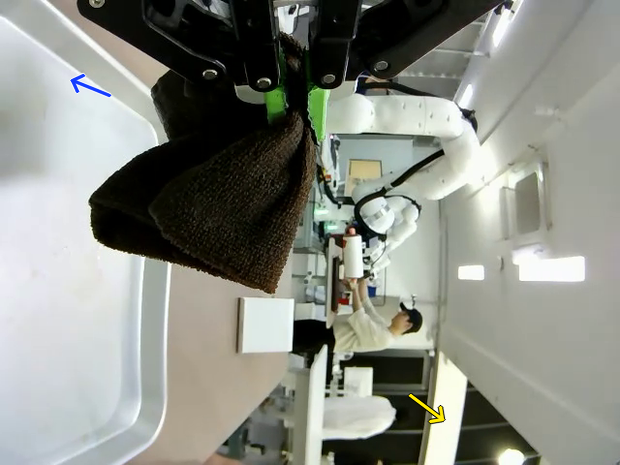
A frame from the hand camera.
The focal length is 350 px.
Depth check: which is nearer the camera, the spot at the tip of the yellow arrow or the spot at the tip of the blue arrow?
The spot at the tip of the blue arrow
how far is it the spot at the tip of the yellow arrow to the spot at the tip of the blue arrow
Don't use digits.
Six hundred seventeen centimetres
